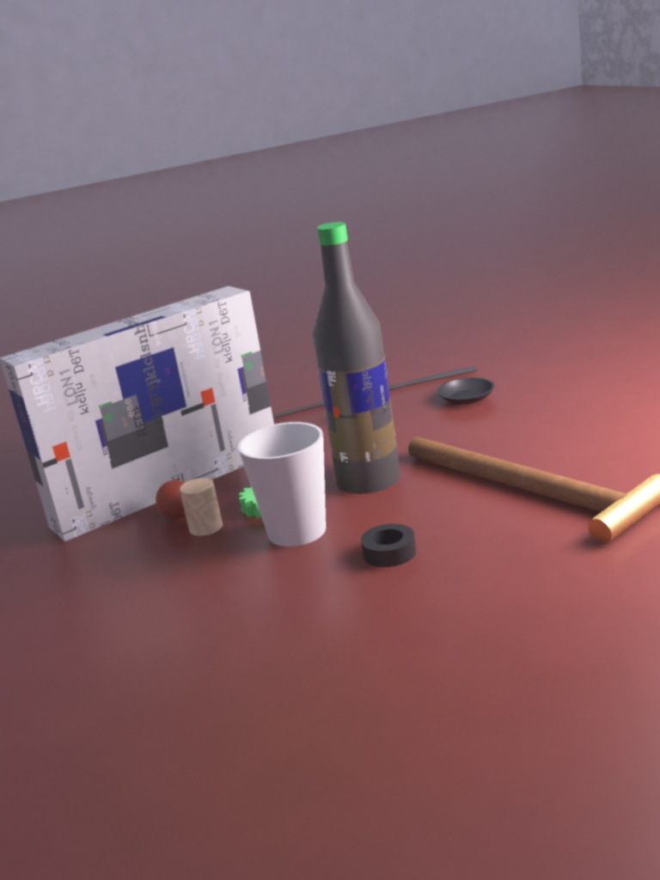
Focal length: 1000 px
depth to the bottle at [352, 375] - 109.1 cm
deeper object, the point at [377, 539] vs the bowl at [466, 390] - the bowl at [466, 390]
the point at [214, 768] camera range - 76.4 cm
